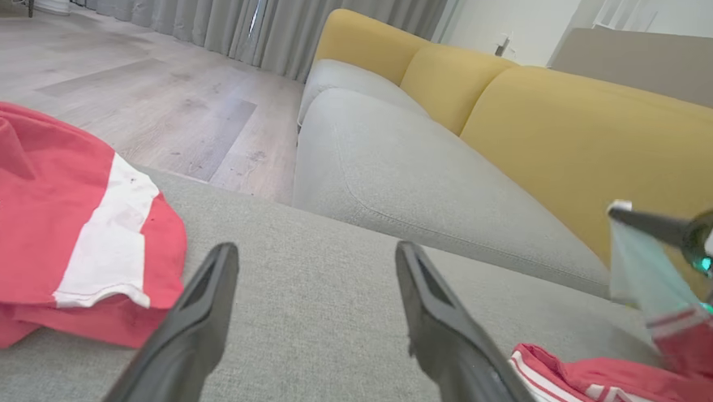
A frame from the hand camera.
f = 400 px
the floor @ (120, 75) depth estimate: 6.0 ft
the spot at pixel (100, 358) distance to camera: 0.6 ft
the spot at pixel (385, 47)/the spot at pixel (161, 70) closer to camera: the spot at pixel (161, 70)
